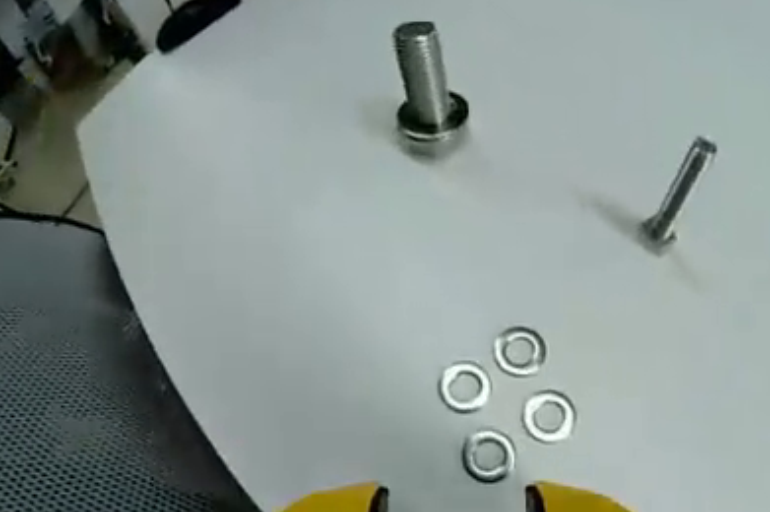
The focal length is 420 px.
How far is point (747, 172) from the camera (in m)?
0.17
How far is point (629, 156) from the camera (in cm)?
18.5
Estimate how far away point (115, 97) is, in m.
0.32
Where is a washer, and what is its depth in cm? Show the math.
Position in the image: (548, 398)
Edges: (548, 390), (548, 442)
Apparent span = 442 - 390 = 52 px
Physical span ≈ 1.9 cm
Depth = focal length · physical span / apparent span = 420 · 1.9 / 52 = 15.3 cm
